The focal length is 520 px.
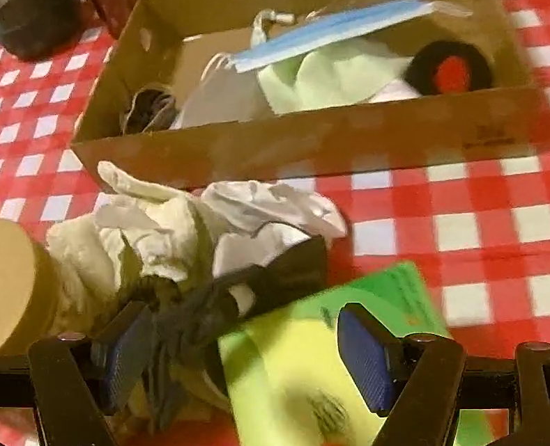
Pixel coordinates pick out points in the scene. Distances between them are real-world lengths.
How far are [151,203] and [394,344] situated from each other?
0.758 ft

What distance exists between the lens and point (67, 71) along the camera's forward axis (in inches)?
22.05

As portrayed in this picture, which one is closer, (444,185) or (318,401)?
(318,401)

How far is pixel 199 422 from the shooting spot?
0.291m

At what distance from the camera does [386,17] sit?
39.8cm

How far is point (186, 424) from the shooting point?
292mm

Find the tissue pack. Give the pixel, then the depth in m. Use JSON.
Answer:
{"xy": [315, 376], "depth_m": 0.207}

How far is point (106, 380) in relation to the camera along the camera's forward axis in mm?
103

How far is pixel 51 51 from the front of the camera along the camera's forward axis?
1.944 feet

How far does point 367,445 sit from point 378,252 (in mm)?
163

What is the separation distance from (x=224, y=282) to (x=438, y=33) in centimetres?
33.4

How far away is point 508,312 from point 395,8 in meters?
0.271

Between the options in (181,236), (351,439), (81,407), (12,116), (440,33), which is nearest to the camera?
(81,407)

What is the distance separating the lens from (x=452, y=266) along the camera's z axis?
310mm

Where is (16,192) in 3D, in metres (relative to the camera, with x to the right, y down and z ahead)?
(-0.248, -0.027, 0.457)

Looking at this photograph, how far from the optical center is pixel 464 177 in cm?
34.4

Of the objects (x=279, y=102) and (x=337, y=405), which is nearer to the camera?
(x=337, y=405)

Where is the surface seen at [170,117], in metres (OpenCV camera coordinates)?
(-0.085, -0.085, 0.412)
